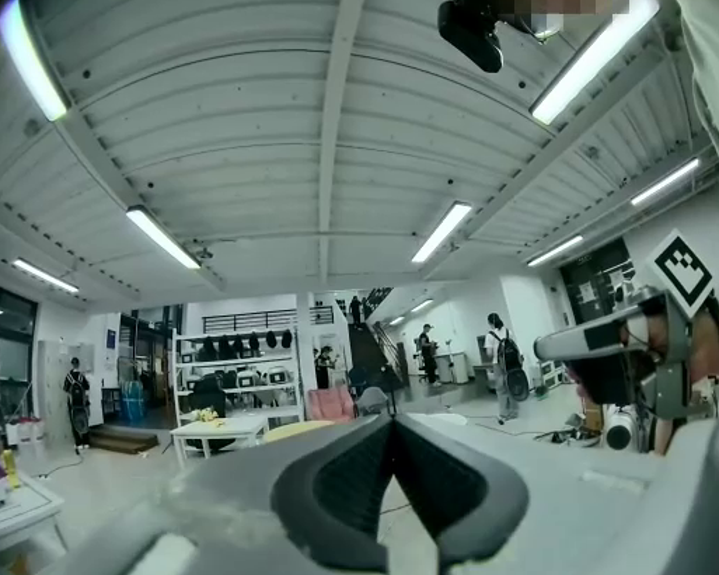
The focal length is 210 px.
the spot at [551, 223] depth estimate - 264 centimetres
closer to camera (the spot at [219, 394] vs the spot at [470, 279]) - the spot at [219, 394]
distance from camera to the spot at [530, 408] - 218 centimetres
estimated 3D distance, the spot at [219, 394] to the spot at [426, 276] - 383 centimetres
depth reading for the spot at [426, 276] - 386 centimetres
